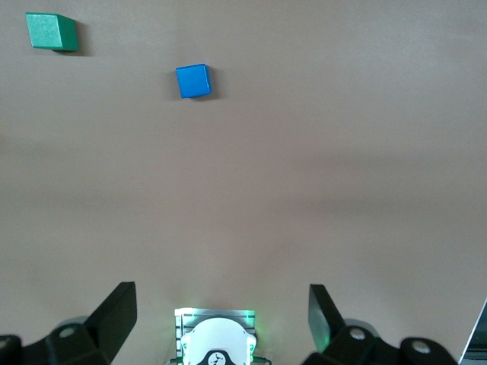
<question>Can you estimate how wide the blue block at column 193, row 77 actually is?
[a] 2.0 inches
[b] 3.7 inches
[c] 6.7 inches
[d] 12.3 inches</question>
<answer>a</answer>
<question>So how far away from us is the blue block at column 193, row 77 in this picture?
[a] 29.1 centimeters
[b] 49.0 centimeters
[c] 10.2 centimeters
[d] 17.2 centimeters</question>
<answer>b</answer>
